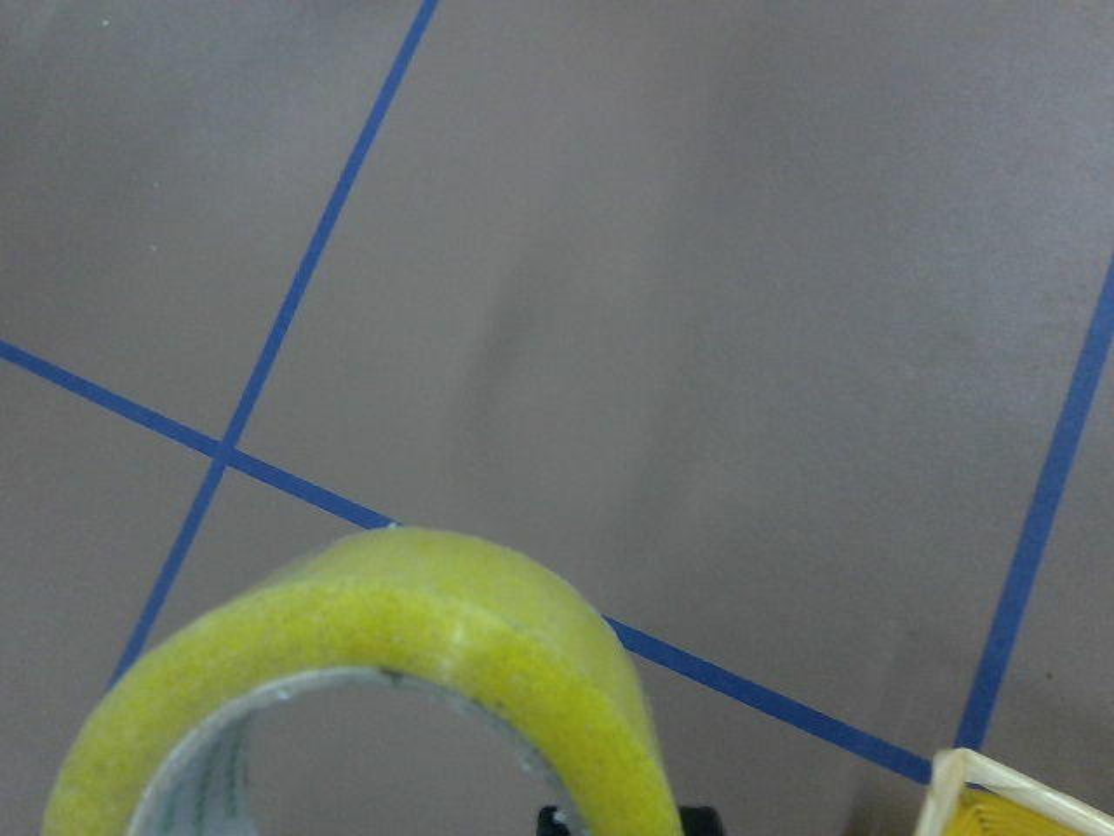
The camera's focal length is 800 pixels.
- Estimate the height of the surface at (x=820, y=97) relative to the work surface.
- 0.0 cm
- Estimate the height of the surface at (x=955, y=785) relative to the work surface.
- 6.4 cm
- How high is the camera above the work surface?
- 38.8 cm
